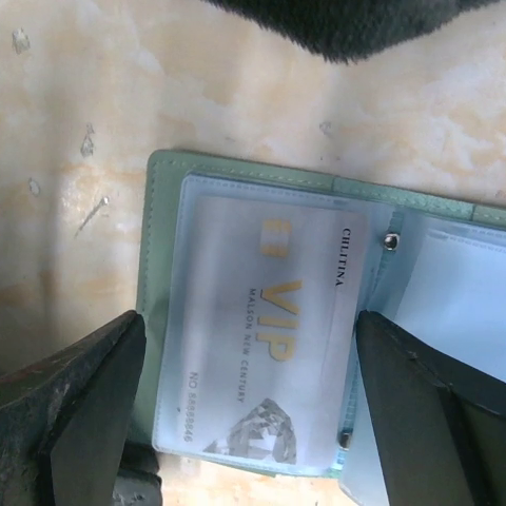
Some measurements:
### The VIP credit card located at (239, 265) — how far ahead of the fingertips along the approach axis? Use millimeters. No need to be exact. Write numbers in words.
Thirteen millimetres.

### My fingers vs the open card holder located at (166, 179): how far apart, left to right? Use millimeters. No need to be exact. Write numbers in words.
Left: twenty-nine millimetres.

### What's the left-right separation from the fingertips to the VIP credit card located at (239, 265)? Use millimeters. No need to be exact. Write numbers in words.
Left: four millimetres.

